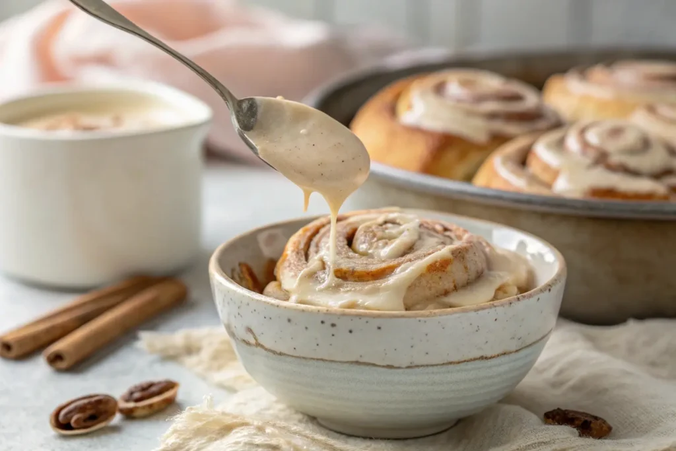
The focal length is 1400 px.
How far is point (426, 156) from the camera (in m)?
0.72
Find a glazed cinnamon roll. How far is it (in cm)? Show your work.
Pixel: (395, 265)
Endpoints: (278, 263), (529, 267)
Span in pixels = √((529 − 278)² + (267 − 263)²) = 251 px
True span ≈ 9.2 cm
Distance = focal length × true span ÷ span in pixels = 1400 × 9.2 ÷ 251 = 51.3 cm
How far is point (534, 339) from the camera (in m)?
0.50
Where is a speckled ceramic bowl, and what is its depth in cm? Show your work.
Pixel: (388, 343)
Endpoints: (234, 343), (542, 343)
Span in pixels = 542 − 234 = 308 px
True span ≈ 10.8 cm
Distance = focal length × true span ÷ span in pixels = 1400 × 10.8 ÷ 308 = 49.1 cm
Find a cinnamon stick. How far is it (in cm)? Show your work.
Pixel: (114, 323)
Endpoints: (48, 362), (183, 284)
Span in pixels = √((183 − 48)² + (362 − 284)²) = 156 px
True span ≈ 7.0 cm
Distance = focal length × true span ÷ span in pixels = 1400 × 7.0 ÷ 156 = 62.8 cm
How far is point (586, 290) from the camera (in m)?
0.62
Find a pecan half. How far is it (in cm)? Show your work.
Pixel: (579, 422)
Endpoints: (544, 413), (612, 430)
Span in pixels = √((612 − 544)² + (430 − 413)²) = 70 px
True span ≈ 2.6 cm
Distance = focal length × true span ÷ span in pixels = 1400 × 2.6 ÷ 70 = 52.0 cm
